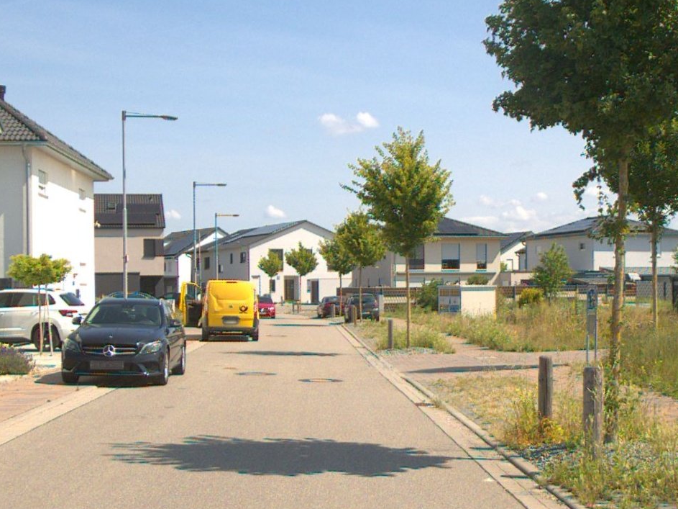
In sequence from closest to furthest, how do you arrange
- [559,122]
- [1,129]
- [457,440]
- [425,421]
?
1. [559,122]
2. [457,440]
3. [425,421]
4. [1,129]

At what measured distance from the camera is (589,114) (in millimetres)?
10426

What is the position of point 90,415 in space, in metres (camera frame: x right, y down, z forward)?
(-3.24, 1.99, 15.07)

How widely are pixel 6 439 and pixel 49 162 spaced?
87.7 feet

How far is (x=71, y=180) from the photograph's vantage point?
4181cm

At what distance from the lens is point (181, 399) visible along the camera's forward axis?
57.3ft

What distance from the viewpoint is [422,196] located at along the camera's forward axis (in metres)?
31.3

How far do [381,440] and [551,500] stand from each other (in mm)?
3792

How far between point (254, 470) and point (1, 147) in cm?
2764

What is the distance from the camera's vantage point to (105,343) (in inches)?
772

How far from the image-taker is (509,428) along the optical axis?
1216 centimetres

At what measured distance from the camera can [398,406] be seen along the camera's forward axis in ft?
54.4

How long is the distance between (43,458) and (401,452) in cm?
348

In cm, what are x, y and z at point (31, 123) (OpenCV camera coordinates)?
(-1133, -458, 4303)

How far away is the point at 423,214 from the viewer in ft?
104

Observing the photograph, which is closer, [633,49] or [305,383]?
[633,49]

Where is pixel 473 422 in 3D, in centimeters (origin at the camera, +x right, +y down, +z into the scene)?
(167, 198, 1437)

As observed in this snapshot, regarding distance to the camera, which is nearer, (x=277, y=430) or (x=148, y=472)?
(x=148, y=472)

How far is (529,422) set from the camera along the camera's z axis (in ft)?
40.0

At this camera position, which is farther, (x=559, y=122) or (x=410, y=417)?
(x=410, y=417)

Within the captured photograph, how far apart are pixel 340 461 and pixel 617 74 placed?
4.21m

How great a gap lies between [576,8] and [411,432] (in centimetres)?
506

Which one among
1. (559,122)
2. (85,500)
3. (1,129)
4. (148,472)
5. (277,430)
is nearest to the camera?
(85,500)
